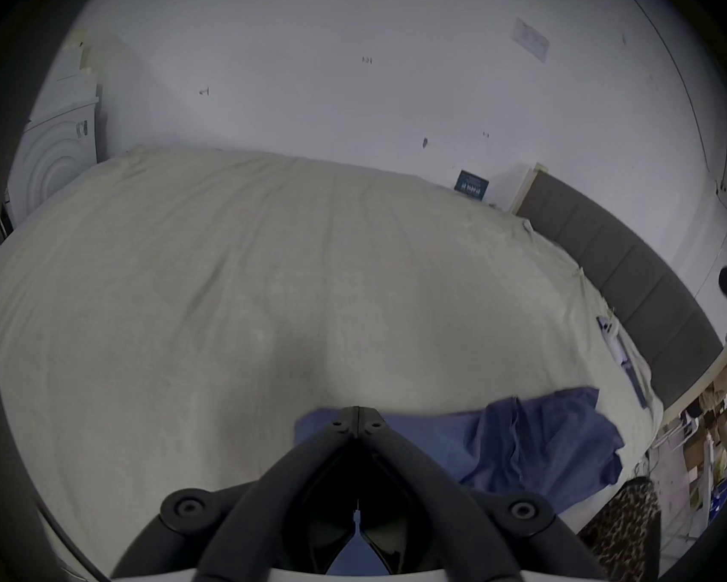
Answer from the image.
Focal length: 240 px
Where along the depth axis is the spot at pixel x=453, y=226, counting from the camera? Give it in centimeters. 60.7 cm, roughly.
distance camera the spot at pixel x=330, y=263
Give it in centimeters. Roughly 33.9 cm from the viewpoint.
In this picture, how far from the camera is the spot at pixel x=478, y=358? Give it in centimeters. Depth: 28.5 cm.
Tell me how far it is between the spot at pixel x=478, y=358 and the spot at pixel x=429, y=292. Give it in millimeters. They're about 121 mm apart.
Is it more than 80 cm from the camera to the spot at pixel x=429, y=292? No.
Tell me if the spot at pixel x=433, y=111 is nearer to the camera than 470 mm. No.
